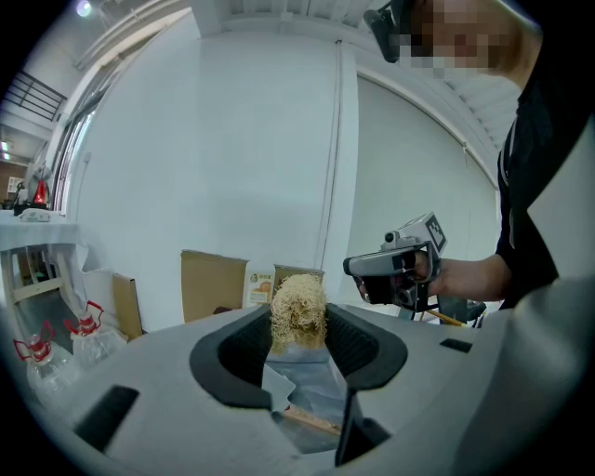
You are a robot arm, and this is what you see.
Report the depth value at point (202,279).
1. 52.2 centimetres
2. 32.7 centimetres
1
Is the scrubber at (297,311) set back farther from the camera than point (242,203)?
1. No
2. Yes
1
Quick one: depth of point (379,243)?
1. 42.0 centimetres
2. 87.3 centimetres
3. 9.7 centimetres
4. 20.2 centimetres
2
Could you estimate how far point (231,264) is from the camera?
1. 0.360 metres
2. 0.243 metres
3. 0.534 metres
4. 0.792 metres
3
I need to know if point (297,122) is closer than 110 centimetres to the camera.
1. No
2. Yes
2
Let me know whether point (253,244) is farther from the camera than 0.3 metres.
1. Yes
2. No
1
